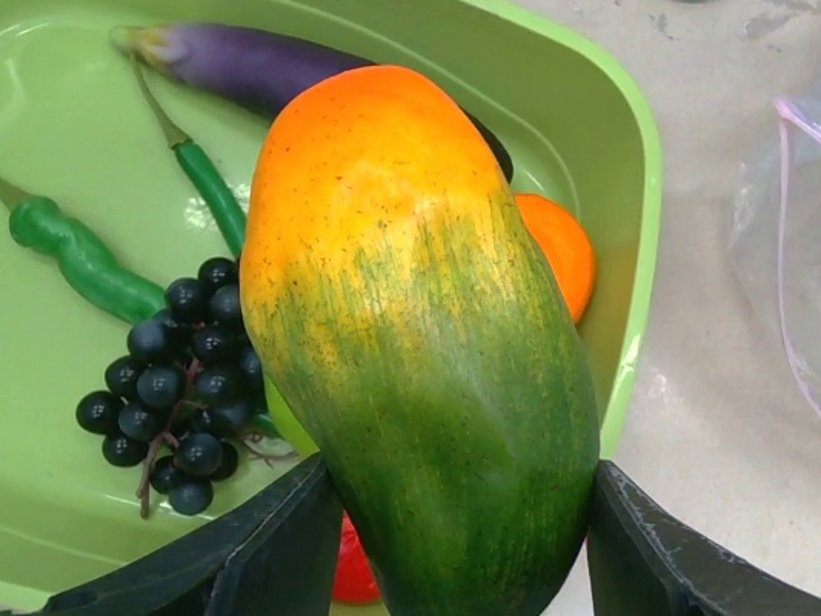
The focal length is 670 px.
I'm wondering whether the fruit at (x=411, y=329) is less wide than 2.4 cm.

no

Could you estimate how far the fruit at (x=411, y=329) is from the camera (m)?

Maybe 0.115 m.

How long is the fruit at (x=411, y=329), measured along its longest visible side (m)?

0.116 m, roughly.

